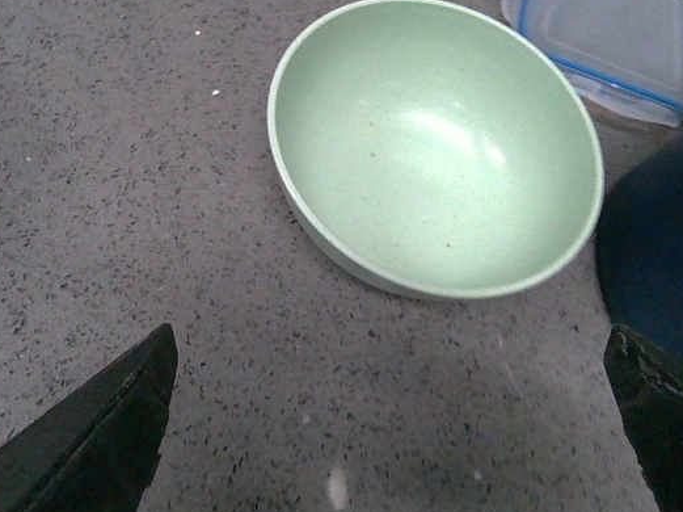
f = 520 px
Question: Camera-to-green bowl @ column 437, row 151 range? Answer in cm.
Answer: Approximately 26.1 cm

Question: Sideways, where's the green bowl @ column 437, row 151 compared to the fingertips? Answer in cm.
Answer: Right: 4.0 cm

